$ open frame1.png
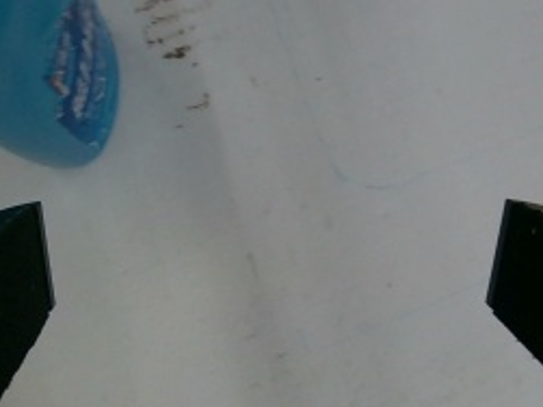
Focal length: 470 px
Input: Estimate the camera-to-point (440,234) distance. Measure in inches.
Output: 11.5in.
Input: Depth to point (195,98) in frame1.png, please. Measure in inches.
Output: 10.6in.
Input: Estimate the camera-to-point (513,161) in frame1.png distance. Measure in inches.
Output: 11.9in.
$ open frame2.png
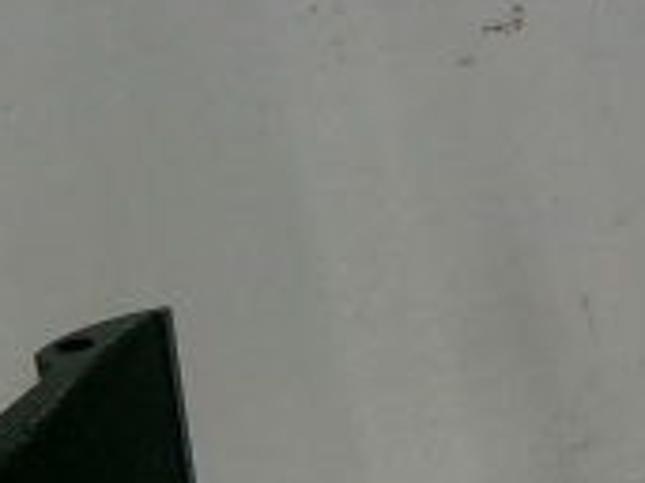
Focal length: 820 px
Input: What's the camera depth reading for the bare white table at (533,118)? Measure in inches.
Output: 10.0in.
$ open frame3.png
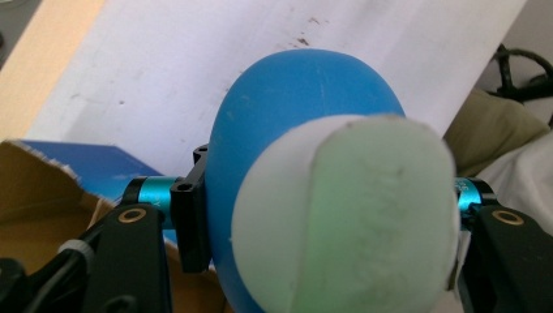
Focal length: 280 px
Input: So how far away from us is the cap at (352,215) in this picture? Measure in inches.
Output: 2.2in.
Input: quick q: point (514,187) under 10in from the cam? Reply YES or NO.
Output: NO.
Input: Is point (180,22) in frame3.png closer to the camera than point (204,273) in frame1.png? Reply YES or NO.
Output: NO.
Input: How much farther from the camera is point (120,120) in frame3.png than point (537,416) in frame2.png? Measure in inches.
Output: 6.0in.
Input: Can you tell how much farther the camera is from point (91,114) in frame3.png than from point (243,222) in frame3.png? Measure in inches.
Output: 12.9in.
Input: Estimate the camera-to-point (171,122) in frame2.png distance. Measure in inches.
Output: 10.8in.
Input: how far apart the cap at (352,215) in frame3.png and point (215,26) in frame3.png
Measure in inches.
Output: 15.7in.
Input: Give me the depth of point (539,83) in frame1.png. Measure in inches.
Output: 12.2in.
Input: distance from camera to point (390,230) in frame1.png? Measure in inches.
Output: 11.3in.
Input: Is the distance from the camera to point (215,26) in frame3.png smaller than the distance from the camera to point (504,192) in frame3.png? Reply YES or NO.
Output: YES.
